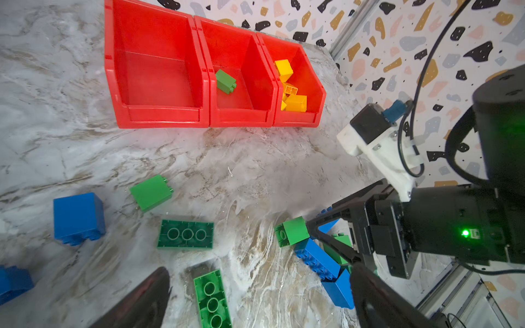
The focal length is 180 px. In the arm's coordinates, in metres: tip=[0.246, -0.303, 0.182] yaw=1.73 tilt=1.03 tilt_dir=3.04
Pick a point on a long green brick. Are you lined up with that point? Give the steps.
Long green brick: pixel (211, 298)
Going straight down, the gripper lands at: (206, 282)
Error right in the picture ~ 0.008 m
Error up in the picture ~ -0.014 m
Picture right, in the arm's axes = (cos(yaw), sin(yaw)) = (cos(1.73), sin(1.73)) = (-0.159, 0.987)
Picture up, in the arm's axes = (-sin(yaw), cos(yaw)) = (-0.987, -0.159)
Move = error right * picture right + error up * picture up = 0.008 * (-0.159, 0.987) + (-0.014) * (-0.987, -0.159) = (0.013, 0.010) m
Goal = tip + move = (0.246, -0.303) + (0.013, 0.010) = (0.259, -0.293) m
Distance to move = sqrt(0.013**2 + 0.010**2) = 0.016 m
Lined up (within 0.02 m)? 0.016 < 0.02, so yes
